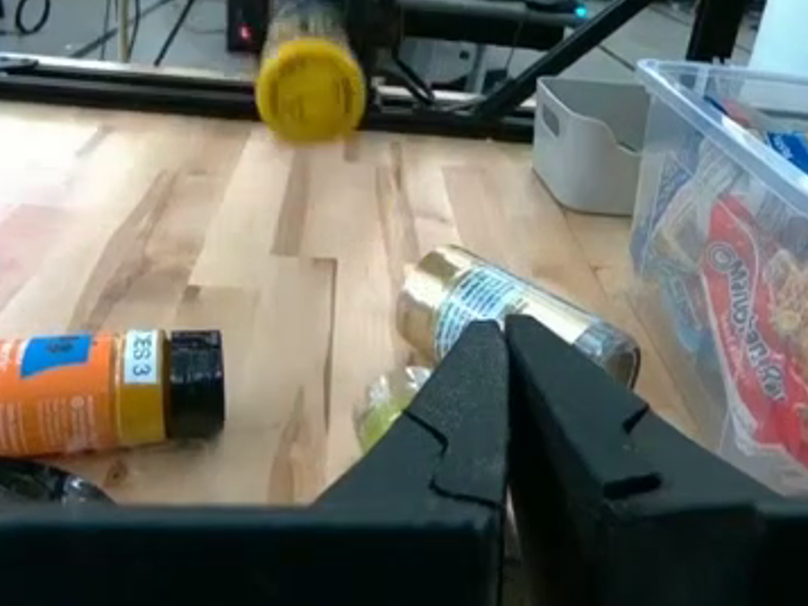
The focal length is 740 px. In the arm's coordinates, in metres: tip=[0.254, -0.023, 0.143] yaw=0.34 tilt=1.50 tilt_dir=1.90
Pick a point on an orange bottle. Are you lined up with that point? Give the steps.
Orange bottle: at (64, 392)
Going straight down, the gripper lands: below the image
Offset right in the image ≈ -0.136 m
Offset up in the image ≈ 0.134 m
Image right, in the arm's axes = (cos(yaw), sin(yaw)) = (cos(0.34), sin(0.34)) = (0.943, 0.333)
Image up, in the arm's axes = (-sin(yaw), cos(yaw)) = (-0.333, 0.943)
Move = offset right × image right + offset up × image up = -0.136 × (0.943, 0.333) + 0.134 × (-0.333, 0.943) = (-0.173, 0.081) m
New position = tip + move = (0.254, -0.023) + (-0.173, 0.081) = (0.081, 0.058) m
Distance to move = √((-0.173)² + 0.081²) = 0.191 m
Lined up (within 0.02 m)? 0.191 ≥ 0.02, so no
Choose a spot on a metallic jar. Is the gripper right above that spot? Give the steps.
Metallic jar: at (458, 295)
Going straight down, the gripper lands: below the image
Offset right in the image ≈ 0.016 m
Offset up in the image ≈ 0.221 m
Image right, in the arm's axes = (cos(yaw), sin(yaw)) = (cos(0.34), sin(0.34)) = (0.943, 0.333)
Image up, in the arm's axes = (-sin(yaw), cos(yaw)) = (-0.333, 0.943)
Move = offset right × image right + offset up × image up = 0.016 × (0.943, 0.333) + 0.221 × (-0.333, 0.943) = (-0.059, 0.214) m
New position = tip + move = (0.254, -0.023) + (-0.059, 0.214) = (0.195, 0.191) m
Distance to move = √((-0.059)² + 0.214²) = 0.222 m
Lined up (within 0.02 m)? 0.222 ≥ 0.02, so no
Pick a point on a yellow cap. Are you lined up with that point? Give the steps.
Yellow cap: at (313, 87)
Going straight down, the gripper lands: below the image
Offset right in the image ≈ -0.058 m
Offset up in the image ≈ 0.214 m
Image right, in the arm's axes = (cos(yaw), sin(yaw)) = (cos(0.34), sin(0.34)) = (0.943, 0.333)
Image up, in the arm's axes = (-sin(yaw), cos(yaw)) = (-0.333, 0.943)
Move = offset right × image right + offset up × image up = -0.058 × (0.943, 0.333) + 0.214 × (-0.333, 0.943) = (-0.126, 0.182) m
New position = tip + move = (0.254, -0.023) + (-0.126, 0.182) = (0.128, 0.159) m
Distance to move = √((-0.126)² + 0.182²) = 0.221 m
Lined up (within 0.02 m)? 0.221 ≥ 0.02, so no
